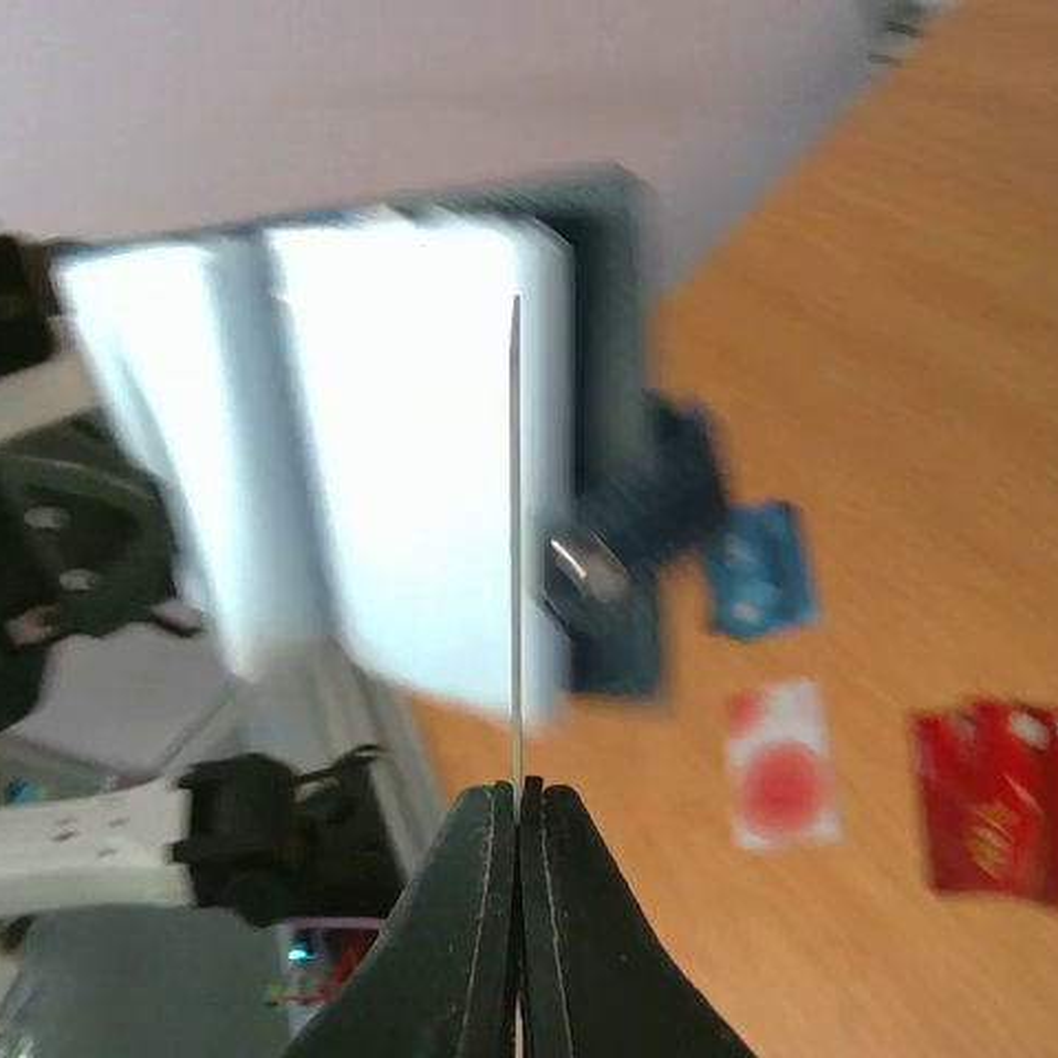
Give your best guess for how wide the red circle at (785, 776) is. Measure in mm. Close to 45 mm.
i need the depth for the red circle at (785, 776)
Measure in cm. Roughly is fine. Depth: 45 cm.
